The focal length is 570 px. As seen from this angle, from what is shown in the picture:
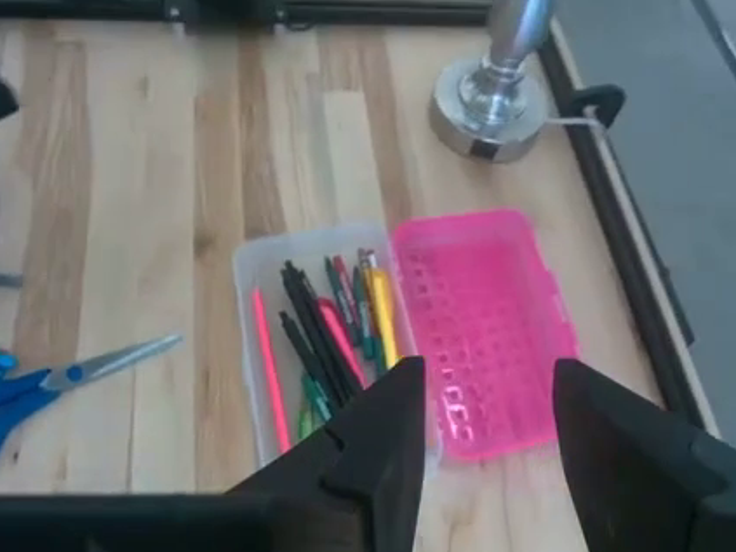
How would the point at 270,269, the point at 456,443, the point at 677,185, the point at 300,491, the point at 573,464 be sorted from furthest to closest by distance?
the point at 677,185, the point at 270,269, the point at 456,443, the point at 573,464, the point at 300,491

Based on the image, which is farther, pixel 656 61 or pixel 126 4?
pixel 656 61

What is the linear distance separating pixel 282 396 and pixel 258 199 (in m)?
0.193

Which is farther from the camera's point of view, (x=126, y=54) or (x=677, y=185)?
(x=677, y=185)

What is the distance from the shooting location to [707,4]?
2.142m

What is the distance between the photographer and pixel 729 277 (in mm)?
1539

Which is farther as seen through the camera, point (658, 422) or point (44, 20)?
point (44, 20)

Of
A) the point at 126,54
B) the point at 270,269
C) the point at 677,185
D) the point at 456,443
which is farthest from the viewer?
the point at 677,185

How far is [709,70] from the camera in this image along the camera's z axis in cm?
195.7

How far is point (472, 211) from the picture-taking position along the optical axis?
0.566m

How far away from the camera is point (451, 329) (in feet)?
1.644

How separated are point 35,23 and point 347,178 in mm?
366

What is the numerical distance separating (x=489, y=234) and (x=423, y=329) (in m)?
0.120

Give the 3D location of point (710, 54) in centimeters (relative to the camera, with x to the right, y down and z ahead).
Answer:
(129.5, -84.0, 200.0)

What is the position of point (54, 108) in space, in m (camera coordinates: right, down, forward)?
(-0.297, -0.160, 0.584)

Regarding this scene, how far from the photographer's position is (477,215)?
527 mm

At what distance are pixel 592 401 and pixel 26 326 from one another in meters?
0.501

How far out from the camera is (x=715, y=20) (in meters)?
2.101

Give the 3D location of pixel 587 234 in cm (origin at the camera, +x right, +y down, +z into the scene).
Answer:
(22.7, -4.3, 56.4)

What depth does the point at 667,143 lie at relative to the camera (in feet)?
5.792

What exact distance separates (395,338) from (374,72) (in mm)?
325

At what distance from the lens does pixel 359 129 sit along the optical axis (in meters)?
0.604

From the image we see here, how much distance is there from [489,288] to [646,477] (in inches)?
18.27
